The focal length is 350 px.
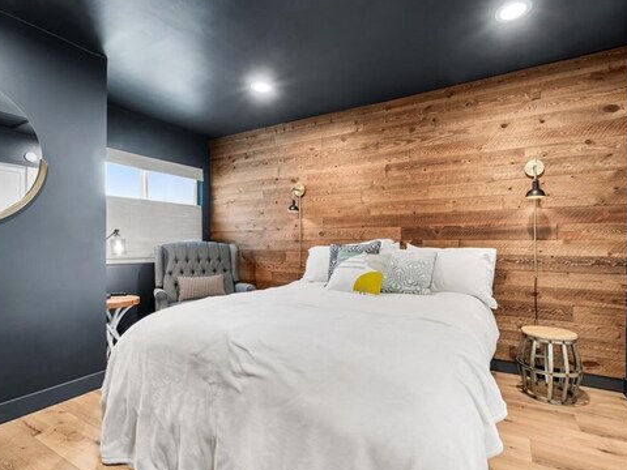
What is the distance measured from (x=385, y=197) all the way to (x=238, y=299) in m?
1.98

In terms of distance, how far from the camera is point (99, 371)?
8.80ft

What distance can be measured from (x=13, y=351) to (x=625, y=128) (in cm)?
447

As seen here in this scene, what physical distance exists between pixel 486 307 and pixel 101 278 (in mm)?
2930

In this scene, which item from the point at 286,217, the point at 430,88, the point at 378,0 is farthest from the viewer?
the point at 286,217

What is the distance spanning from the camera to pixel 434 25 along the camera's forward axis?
2.36 metres

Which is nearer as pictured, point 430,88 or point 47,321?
point 47,321

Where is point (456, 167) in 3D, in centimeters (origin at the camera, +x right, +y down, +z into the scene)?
(131, -61, 318)

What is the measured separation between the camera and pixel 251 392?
4.30 ft

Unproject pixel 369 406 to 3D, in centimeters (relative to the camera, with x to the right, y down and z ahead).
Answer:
(17, 52, 104)

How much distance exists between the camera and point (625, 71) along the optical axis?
256 centimetres

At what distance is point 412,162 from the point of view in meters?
3.41

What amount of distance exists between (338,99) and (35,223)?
2770 mm

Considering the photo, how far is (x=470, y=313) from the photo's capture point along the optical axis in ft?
6.45

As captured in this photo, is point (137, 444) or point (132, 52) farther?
point (132, 52)

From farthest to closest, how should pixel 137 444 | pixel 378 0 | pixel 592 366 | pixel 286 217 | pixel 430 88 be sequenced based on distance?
pixel 286 217
pixel 430 88
pixel 592 366
pixel 378 0
pixel 137 444

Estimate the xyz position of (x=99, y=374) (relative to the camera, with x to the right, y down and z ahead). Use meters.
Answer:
(-1.64, 1.07, 2.67)

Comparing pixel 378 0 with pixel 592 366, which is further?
pixel 592 366

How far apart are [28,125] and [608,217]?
409 centimetres

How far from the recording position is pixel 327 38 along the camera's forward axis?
8.31ft

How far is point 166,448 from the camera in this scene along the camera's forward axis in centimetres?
154

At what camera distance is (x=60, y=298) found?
8.07 ft

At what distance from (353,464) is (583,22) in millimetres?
2954
